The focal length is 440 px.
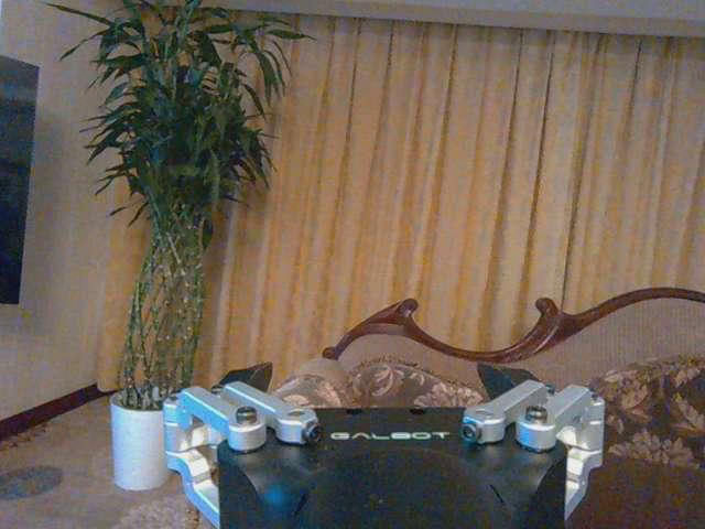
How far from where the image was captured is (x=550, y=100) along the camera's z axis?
7.381 feet

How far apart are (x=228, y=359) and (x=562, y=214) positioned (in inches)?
78.59

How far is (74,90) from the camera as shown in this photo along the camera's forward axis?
218.1cm

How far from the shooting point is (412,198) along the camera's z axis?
7.726 feet

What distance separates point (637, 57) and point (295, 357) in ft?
7.992

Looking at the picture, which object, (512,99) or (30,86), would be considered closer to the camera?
(30,86)

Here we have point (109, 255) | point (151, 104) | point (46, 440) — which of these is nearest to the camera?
point (151, 104)

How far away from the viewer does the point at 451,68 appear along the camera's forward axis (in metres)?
2.330

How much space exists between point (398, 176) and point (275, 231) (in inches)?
29.54

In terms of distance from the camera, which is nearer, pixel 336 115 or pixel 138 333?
pixel 138 333

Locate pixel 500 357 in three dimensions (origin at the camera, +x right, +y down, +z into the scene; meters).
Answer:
(0.613, 0.366, 1.817)

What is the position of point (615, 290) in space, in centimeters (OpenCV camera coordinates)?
(137.0, 10.5, 226.5)

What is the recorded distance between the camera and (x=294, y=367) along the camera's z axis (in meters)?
2.467

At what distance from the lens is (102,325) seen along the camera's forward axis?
2.577 m

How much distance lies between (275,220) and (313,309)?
544 mm

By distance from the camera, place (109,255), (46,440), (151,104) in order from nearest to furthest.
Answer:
(151,104) < (46,440) < (109,255)

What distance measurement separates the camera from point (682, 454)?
55.55 inches

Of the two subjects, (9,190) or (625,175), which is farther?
(625,175)

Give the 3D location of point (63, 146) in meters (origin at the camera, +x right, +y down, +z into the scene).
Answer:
(-1.467, -0.627, 2.162)

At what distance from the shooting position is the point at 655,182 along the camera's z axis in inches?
87.84

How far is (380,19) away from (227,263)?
1604mm

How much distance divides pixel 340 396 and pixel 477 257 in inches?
46.83

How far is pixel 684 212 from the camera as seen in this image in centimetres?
222.0
